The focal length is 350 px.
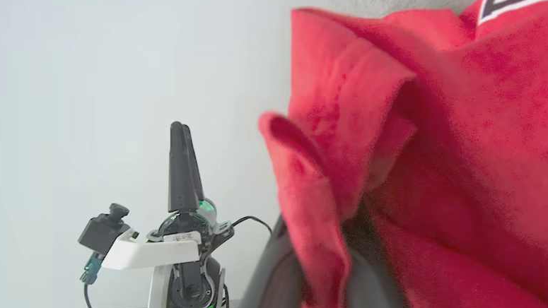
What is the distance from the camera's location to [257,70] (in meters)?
0.86

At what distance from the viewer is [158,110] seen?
88.1cm

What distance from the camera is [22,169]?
2.846 feet

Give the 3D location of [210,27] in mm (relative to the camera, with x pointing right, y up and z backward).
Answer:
(-148, 303, -863)

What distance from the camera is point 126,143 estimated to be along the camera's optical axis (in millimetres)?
885

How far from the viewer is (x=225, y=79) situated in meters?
0.87

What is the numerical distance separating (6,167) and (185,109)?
421mm

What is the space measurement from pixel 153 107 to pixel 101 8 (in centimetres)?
24.1

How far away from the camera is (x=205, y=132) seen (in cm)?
87.2

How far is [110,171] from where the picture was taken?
89.1 centimetres

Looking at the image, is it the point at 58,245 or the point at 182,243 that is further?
the point at 58,245

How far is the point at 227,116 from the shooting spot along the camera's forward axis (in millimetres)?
869

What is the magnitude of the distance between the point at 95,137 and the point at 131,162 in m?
0.10

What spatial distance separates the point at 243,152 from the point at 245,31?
293mm

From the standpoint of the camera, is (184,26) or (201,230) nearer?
(201,230)

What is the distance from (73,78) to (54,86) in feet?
0.15

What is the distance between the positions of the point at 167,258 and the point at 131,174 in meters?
0.63

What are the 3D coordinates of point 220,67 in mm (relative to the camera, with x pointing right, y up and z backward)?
(-123, 208, -863)

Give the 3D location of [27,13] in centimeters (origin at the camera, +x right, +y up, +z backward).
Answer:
(-54.4, 31.1, -83.9)

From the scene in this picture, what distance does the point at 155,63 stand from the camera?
0.86m

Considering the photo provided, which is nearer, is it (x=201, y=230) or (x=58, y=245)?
(x=201, y=230)
